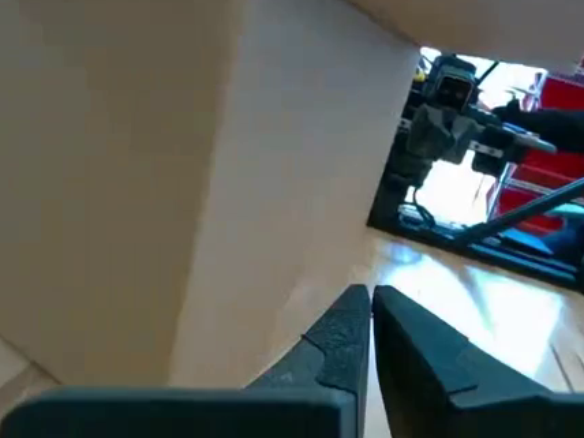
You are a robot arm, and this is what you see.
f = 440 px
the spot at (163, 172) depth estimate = 19 cm
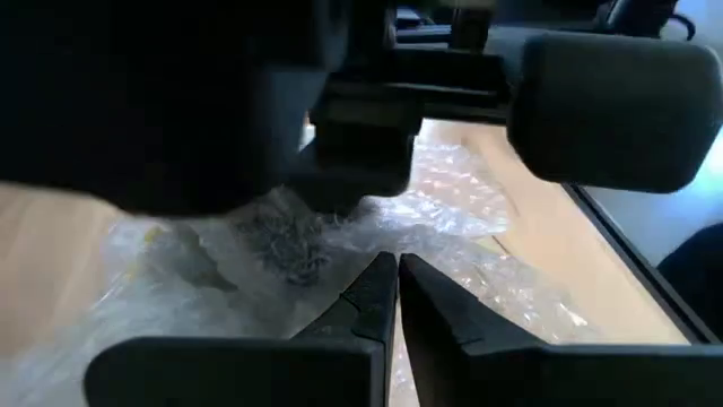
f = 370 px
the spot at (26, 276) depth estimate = 23 cm
